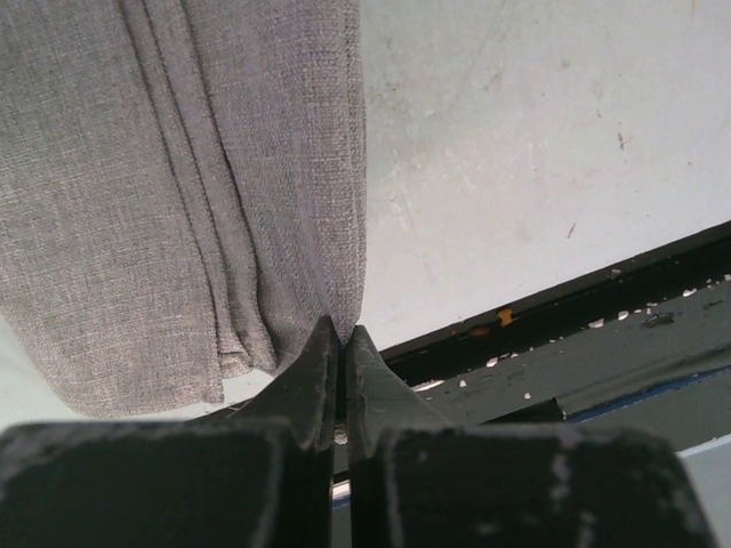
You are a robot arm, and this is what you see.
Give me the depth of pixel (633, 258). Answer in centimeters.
22.9 cm.
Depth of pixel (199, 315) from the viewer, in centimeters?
19.4 cm.
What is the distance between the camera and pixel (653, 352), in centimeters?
25.5 cm.
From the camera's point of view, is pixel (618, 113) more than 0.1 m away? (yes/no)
Yes.
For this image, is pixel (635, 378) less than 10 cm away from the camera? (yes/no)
No.
